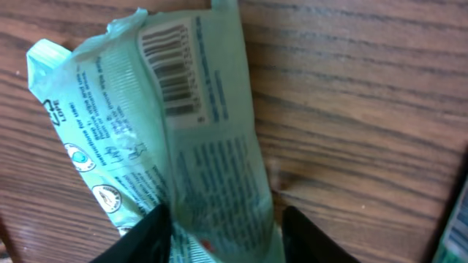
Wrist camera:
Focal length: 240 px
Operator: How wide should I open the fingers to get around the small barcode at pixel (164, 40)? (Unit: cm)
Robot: 1.3 cm
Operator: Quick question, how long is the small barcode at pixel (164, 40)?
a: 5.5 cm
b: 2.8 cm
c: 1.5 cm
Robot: b
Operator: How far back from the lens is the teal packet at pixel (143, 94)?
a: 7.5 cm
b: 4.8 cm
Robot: a
